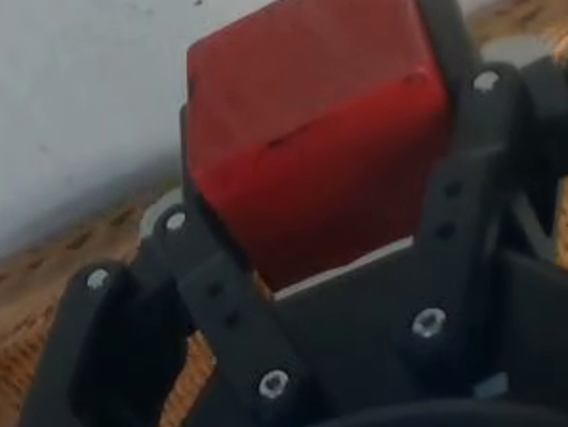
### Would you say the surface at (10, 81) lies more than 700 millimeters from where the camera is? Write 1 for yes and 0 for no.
0

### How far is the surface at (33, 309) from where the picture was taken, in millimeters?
416

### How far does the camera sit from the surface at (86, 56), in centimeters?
42.1

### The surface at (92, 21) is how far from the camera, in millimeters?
411

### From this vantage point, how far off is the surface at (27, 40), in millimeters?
412

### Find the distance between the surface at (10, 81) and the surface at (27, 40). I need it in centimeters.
1.9

